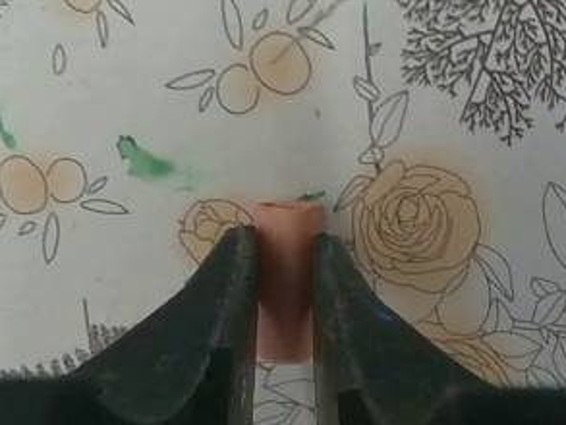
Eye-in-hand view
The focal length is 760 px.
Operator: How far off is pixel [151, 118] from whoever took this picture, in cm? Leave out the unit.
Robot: 15.4
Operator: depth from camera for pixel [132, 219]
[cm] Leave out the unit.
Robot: 16.0
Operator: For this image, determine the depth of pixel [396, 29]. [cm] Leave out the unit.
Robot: 14.4
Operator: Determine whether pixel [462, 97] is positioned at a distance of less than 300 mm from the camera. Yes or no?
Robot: yes
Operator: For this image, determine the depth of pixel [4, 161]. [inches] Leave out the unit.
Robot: 6.3
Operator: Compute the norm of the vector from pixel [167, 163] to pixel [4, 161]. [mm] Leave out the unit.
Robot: 35
